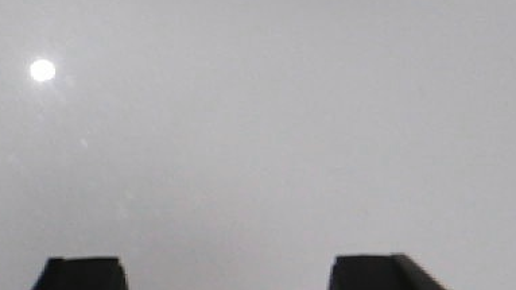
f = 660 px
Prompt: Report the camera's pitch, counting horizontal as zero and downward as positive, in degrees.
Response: 64 deg

